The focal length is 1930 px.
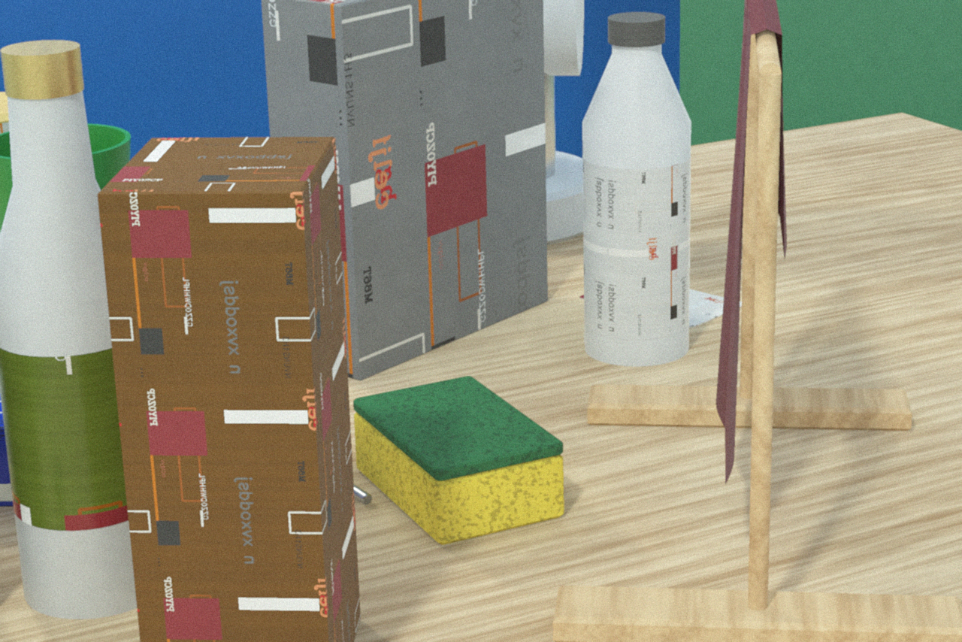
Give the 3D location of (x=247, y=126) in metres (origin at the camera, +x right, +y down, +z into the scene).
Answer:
(-0.208, -0.173, 1.719)

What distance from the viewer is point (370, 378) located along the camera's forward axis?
104.3 centimetres

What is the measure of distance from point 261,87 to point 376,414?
0.87 meters

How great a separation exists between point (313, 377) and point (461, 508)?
19.1 centimetres

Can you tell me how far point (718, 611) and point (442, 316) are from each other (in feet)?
1.19

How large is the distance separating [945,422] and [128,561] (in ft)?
1.37

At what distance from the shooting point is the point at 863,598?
2.512 ft

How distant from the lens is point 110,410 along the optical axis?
0.77 metres

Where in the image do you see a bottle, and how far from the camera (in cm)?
(59, 349), 75.3 cm

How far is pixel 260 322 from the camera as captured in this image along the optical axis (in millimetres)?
664

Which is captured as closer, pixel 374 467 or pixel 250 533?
pixel 250 533

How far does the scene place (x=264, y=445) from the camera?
67.9 cm

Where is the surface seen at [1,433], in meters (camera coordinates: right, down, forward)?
(-0.220, 0.052, 0.886)

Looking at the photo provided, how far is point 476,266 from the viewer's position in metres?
1.10

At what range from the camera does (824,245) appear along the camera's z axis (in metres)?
1.25

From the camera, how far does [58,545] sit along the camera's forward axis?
2.566ft

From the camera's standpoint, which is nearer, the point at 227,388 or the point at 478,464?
the point at 227,388

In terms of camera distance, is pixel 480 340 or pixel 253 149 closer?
pixel 253 149
